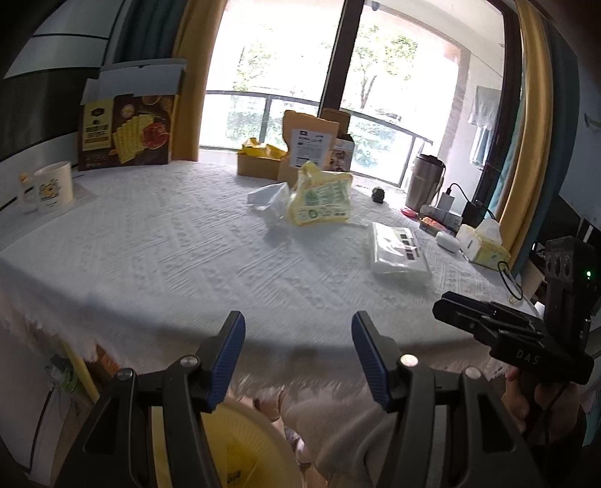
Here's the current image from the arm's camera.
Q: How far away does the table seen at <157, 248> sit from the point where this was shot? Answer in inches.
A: 9.7 in
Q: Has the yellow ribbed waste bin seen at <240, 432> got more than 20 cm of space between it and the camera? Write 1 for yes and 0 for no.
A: 1
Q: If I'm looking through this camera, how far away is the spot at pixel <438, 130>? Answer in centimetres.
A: 178.9 cm
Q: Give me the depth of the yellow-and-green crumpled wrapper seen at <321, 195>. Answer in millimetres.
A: 349 mm
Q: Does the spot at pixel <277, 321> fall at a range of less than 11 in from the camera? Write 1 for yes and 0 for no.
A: 1
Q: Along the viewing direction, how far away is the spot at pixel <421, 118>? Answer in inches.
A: 75.1 in
